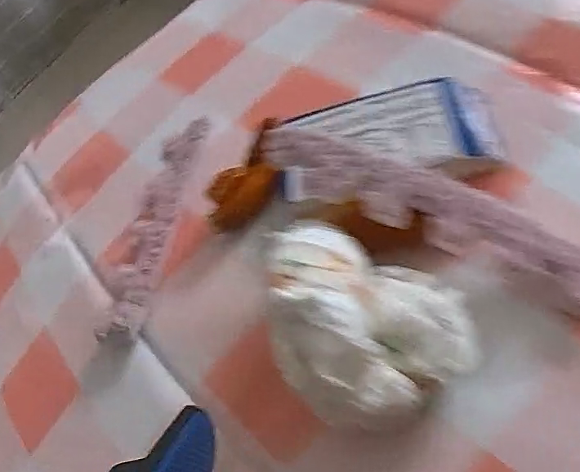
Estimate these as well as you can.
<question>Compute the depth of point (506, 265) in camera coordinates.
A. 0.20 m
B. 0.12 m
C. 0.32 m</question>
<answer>A. 0.20 m</answer>
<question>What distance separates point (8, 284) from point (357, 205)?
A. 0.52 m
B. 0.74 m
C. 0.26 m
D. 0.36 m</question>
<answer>C. 0.26 m</answer>
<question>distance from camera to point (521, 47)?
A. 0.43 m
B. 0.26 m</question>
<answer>B. 0.26 m</answer>
